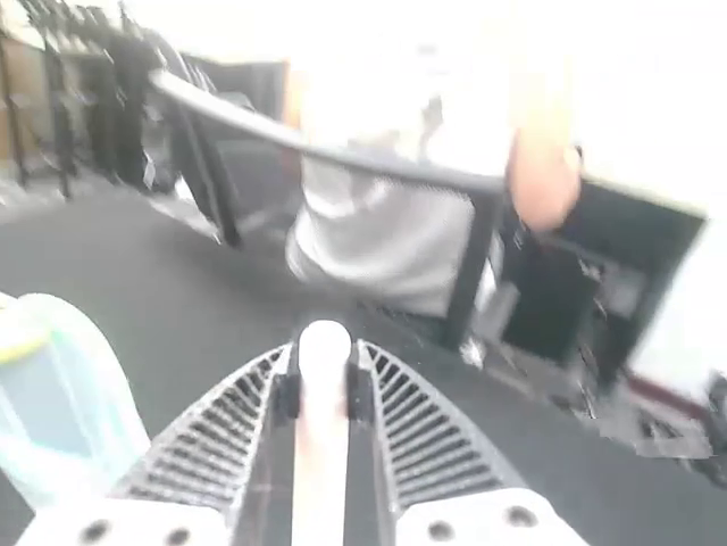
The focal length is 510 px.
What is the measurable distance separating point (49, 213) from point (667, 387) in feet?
5.235

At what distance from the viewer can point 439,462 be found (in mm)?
88

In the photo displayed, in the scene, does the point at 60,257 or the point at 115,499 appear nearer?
the point at 115,499

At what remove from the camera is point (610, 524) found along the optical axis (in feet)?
1.292

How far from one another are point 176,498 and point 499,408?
44.0 cm

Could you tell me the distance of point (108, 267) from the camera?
1.887 feet

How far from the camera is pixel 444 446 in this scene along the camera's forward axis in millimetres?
92

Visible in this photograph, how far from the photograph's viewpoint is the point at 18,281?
0.534 m

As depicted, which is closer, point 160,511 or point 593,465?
point 160,511

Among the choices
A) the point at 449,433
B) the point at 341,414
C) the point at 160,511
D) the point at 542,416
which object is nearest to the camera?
the point at 160,511

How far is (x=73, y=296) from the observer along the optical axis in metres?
0.527

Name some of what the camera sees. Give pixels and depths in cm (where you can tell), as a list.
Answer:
- stick [322, 454]: 13.1 cm
- pouch [51, 398]

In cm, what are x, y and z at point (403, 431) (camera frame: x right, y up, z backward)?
(0.9, -3.2, -9.8)

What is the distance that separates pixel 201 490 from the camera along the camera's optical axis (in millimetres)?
81

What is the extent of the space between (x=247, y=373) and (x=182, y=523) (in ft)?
0.141

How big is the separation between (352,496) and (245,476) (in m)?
0.329

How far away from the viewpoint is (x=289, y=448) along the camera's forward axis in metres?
0.410

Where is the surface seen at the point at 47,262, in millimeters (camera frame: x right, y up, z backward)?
(-339, 3, -568)
